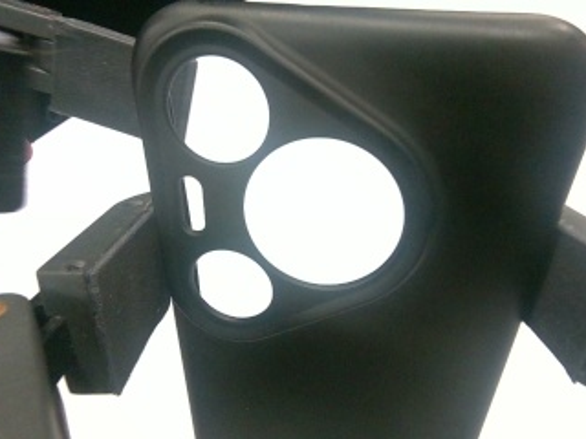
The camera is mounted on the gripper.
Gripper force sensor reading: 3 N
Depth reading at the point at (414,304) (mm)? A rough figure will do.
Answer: 82 millimeters
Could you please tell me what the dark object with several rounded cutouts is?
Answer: It is a black phone case with openings for the cameras.
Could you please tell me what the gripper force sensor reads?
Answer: The gripper force sensor reads 3 N.
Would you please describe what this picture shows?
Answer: A black phone case with rounded camera cutouts is seen between dark gripper parts against a bright white background.
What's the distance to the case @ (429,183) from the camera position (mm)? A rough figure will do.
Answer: 73 millimeters
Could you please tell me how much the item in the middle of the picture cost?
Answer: I'm sorry, but the photo doesn't show what it cost, so I can't tell.
